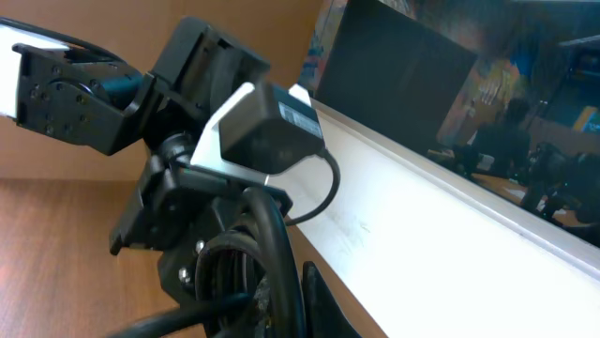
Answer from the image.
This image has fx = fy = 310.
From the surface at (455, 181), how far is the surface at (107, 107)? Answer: ~61.1 centimeters.
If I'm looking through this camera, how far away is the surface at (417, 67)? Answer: ~127.3 centimeters.
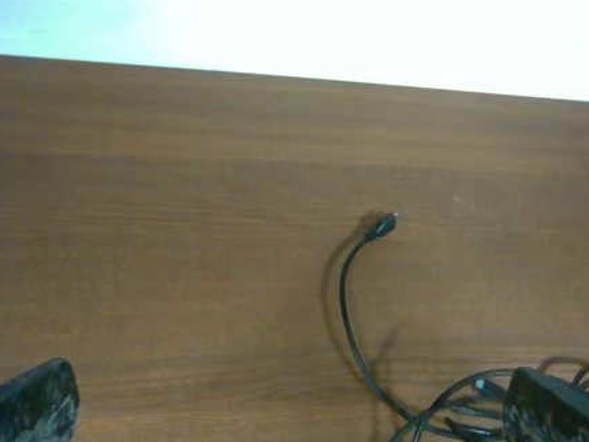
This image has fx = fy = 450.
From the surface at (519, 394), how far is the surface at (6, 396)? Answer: ~9.7 centimeters.
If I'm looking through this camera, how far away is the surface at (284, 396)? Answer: ~41.4 centimeters.
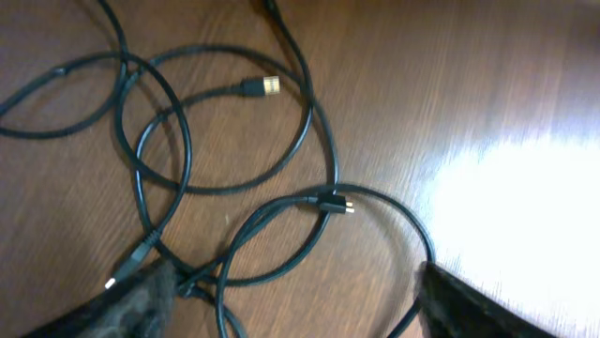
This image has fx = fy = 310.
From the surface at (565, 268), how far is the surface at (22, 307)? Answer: ~40.8 centimeters.
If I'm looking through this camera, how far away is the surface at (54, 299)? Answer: ~22.9 centimeters.
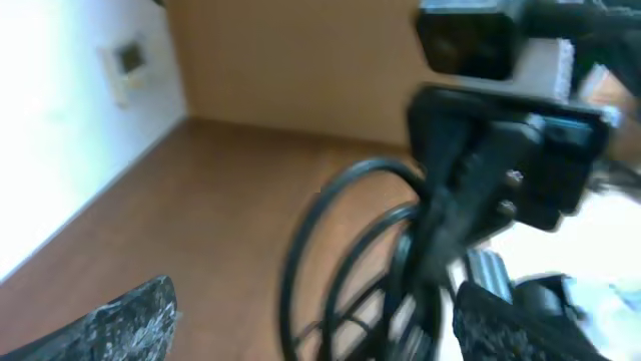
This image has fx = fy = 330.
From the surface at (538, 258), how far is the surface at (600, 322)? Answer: ~32.2 centimeters.
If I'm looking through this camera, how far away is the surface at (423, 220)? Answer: ~15.0 centimeters.
